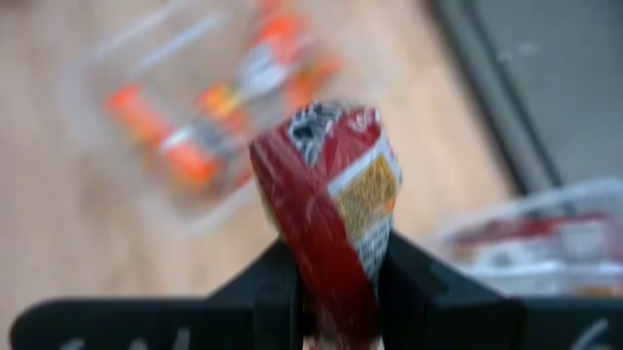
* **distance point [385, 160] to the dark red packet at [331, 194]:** 2.0 centimetres
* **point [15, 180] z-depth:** 37.2 centimetres
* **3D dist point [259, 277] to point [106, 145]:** 41.7 centimetres
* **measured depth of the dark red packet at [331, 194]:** 7.1 centimetres
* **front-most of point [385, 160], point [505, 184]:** point [385, 160]
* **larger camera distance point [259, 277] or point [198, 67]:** point [198, 67]
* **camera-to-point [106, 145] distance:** 39.8 centimetres
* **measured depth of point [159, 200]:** 39.3 centimetres
